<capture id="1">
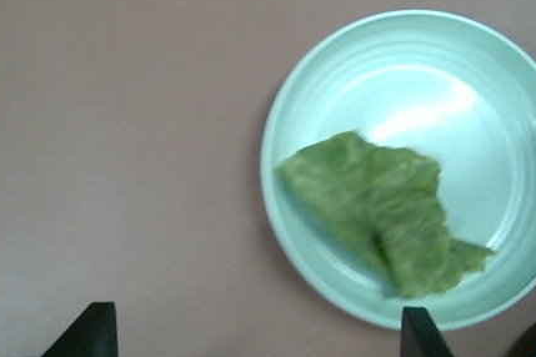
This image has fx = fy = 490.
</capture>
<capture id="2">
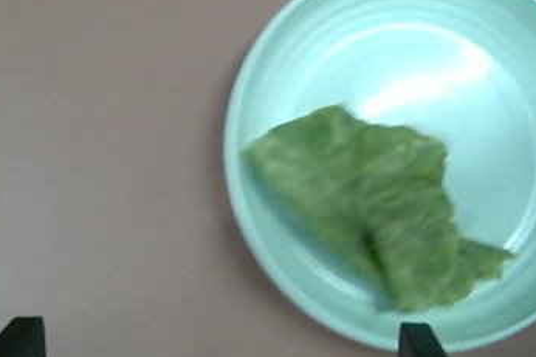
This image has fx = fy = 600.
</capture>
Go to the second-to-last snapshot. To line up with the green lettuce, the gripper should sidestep right.
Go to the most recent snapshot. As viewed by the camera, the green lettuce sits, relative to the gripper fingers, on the right.
